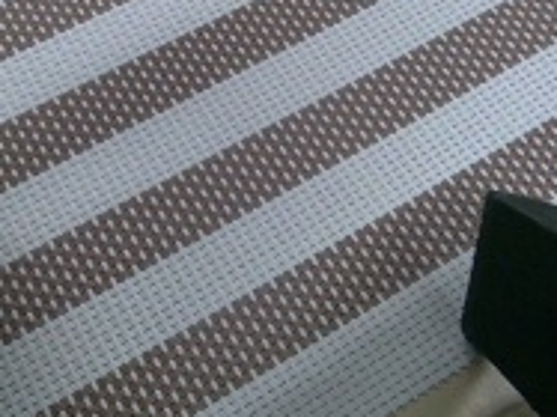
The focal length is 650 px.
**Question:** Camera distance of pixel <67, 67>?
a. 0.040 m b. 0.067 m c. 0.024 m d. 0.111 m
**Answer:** d. 0.111 m

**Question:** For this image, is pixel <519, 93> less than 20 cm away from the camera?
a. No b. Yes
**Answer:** b. Yes

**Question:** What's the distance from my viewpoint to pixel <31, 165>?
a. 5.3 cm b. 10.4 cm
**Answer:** b. 10.4 cm

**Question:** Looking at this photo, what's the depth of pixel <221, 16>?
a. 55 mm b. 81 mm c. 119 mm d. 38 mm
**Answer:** c. 119 mm

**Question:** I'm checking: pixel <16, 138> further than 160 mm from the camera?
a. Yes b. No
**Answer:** b. No

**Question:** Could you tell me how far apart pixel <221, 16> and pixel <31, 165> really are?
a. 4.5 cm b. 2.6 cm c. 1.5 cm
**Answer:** a. 4.5 cm

